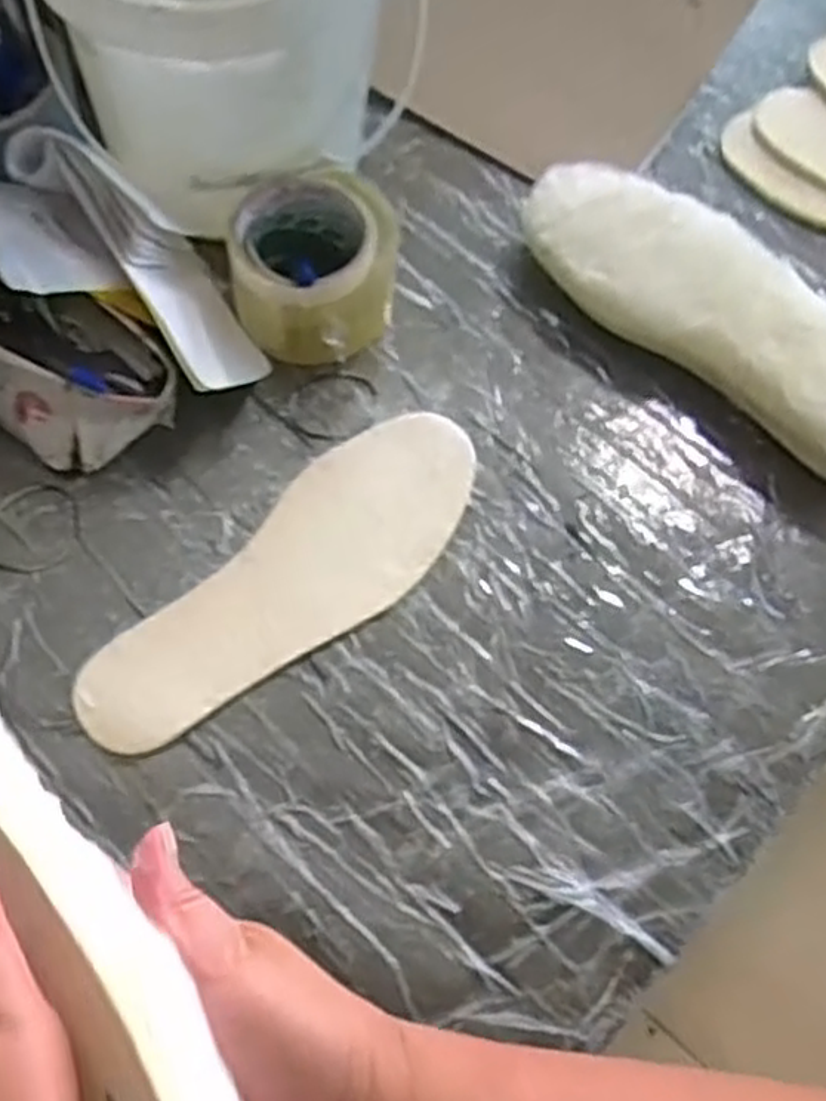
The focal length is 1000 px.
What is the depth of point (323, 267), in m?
0.587
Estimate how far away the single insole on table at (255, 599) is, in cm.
57.5
